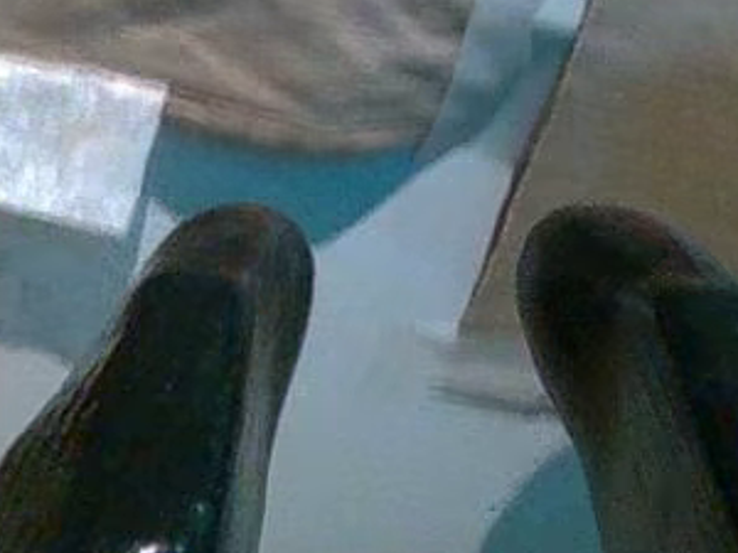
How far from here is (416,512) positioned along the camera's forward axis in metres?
0.510

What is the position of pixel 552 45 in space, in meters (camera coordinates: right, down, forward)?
(0.065, -0.082, 0.353)

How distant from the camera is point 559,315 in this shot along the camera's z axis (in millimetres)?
97

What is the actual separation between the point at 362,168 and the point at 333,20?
76 millimetres

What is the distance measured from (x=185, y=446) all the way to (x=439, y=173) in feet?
1.122

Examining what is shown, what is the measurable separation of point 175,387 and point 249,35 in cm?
28.8

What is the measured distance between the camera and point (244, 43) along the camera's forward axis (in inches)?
13.39

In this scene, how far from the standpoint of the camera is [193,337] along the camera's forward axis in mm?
72

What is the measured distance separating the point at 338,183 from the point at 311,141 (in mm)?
43

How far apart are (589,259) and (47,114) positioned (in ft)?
0.987

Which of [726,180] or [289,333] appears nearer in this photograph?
[289,333]

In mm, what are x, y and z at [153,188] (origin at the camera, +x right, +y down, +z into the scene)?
(-86, -35, 400)

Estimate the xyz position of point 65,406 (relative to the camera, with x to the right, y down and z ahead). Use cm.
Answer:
(-2.1, 0.9, 6.9)

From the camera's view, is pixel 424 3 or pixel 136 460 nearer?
pixel 136 460

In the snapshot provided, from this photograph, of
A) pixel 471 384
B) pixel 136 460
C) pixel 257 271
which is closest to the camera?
pixel 136 460

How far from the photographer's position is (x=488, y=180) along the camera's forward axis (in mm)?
401

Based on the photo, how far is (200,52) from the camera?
1.131 ft

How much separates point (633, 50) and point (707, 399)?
0.304 m

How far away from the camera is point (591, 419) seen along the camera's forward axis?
9.3cm

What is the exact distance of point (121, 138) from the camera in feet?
1.167

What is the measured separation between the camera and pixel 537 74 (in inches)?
14.27

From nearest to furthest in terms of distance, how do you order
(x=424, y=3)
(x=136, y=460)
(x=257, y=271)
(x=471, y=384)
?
(x=136, y=460)
(x=257, y=271)
(x=424, y=3)
(x=471, y=384)
